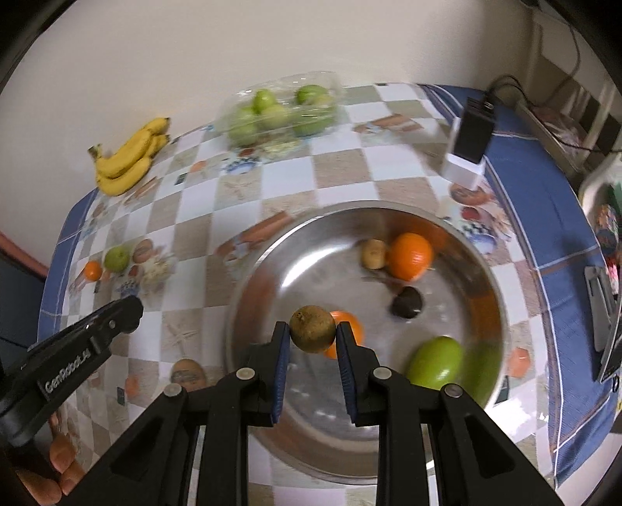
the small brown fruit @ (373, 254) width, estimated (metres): 0.02
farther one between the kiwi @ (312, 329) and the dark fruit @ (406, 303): dark fruit
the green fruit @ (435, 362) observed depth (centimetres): 15
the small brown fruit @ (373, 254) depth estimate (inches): 8
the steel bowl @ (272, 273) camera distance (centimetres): 22
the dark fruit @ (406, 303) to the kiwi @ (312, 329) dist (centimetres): 10
